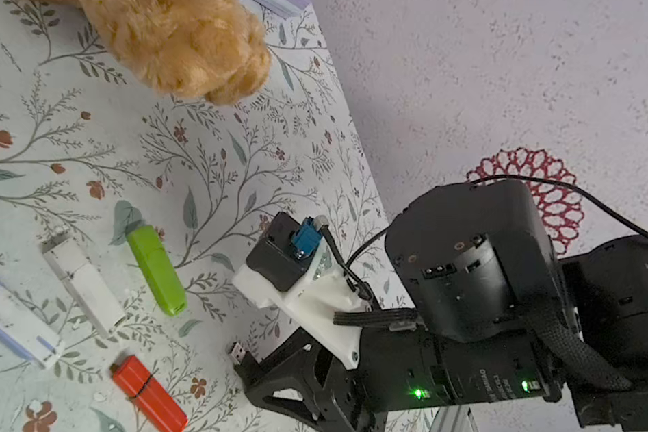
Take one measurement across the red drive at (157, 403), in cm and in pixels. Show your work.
Physical span ~ 5.5 cm
Opposite edges: (121, 365), (182, 430)
Span in pixels = sqrt((182 - 121)**2 + (430 - 365)**2) = 89 px
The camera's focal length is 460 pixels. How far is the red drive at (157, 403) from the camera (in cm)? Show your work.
Distance from the camera = focal length * physical span / span in pixels = 460 * 5.5 / 89 = 28.4 cm
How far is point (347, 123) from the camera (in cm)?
66.1
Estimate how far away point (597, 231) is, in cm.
65.2
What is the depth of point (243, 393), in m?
0.358
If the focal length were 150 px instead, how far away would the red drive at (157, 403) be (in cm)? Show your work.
Distance from the camera = focal length * physical span / span in pixels = 150 * 5.5 / 89 = 9.3 cm
